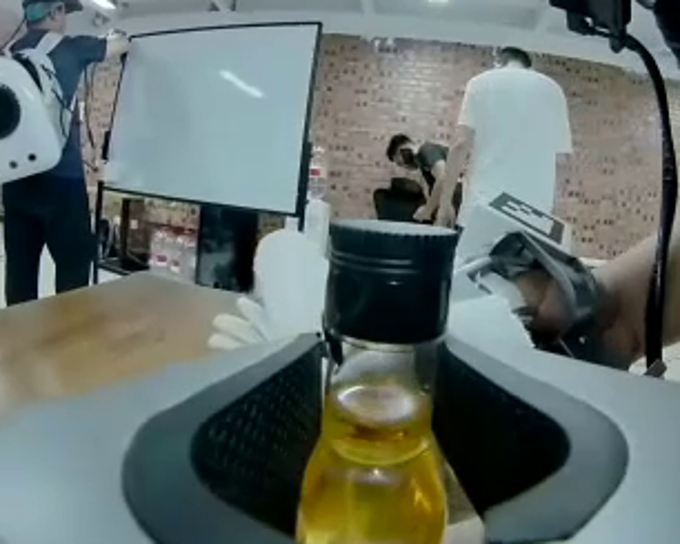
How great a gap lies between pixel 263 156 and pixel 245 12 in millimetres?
2683

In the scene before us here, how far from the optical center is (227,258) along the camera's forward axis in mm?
2717

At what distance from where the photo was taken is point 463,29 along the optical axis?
8.245ft

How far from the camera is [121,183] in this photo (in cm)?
155.3

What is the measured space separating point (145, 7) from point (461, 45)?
12.054 ft

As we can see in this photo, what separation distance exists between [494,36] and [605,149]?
161.3 cm

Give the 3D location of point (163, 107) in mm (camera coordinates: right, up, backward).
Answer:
(-902, 763, -1443)

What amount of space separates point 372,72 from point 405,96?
1.320 feet

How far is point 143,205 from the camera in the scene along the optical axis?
2.937 meters

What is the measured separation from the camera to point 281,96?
130.7cm

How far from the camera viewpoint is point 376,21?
261.0 centimetres

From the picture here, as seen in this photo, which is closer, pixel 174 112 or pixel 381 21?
pixel 174 112

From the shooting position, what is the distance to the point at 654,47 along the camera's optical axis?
2.193m

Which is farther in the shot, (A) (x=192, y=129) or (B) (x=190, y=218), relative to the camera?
(B) (x=190, y=218)

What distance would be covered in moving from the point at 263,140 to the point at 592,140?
311.1 cm

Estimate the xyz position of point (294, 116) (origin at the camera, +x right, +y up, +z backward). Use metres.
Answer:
(-0.205, 0.645, -1.308)

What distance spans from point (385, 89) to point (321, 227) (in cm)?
142.0

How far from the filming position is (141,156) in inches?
59.33

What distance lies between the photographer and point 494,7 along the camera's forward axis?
2.401 metres

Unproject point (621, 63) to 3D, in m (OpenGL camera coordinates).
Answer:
(2.969, 2.017, -2.330)
